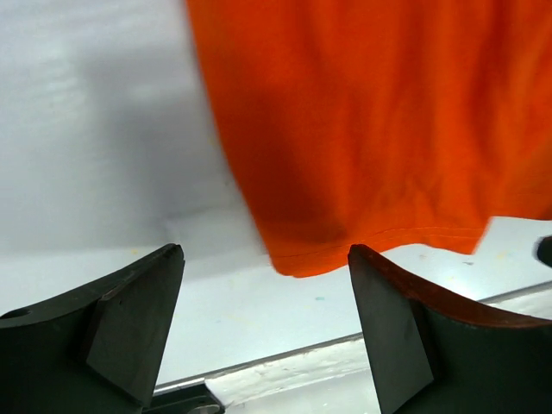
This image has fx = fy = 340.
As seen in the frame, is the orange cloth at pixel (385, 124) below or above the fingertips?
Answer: The orange cloth at pixel (385, 124) appears above the fingertips in the frame.
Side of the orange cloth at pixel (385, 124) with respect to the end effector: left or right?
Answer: Right, as far as I can tell.
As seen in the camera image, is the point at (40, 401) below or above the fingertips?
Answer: The point at (40, 401) appears below the fingertips in the camera image.
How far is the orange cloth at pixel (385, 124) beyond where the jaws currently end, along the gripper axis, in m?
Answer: Approximately 0.015 m.
